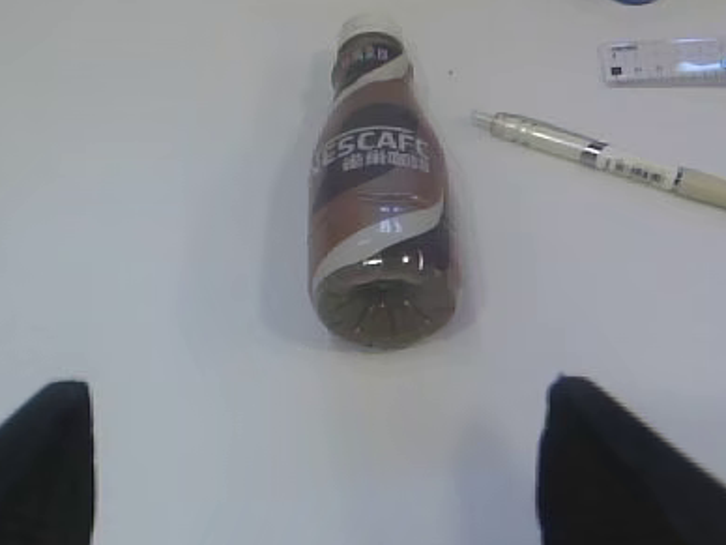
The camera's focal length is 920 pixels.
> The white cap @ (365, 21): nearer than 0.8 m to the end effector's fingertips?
yep
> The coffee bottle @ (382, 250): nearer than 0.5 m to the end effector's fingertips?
yep
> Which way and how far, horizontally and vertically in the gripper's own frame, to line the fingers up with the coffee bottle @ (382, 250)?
0.026 m to the right, then 0.061 m down
